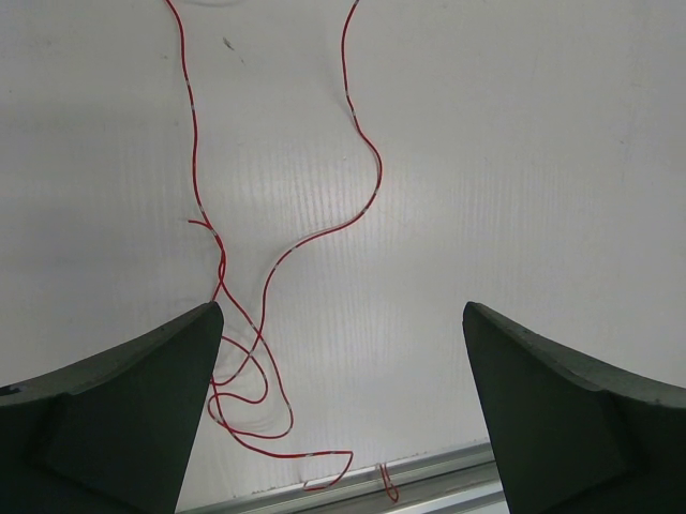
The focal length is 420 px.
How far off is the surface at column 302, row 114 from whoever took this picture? 9.5 inches
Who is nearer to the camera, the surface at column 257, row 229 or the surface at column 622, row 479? The surface at column 622, row 479
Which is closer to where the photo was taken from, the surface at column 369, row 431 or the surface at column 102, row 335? The surface at column 102, row 335
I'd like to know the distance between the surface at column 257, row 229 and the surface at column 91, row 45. 4.8 inches
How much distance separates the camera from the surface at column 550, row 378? 3.4 inches
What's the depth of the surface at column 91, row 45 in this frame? 8.0 inches
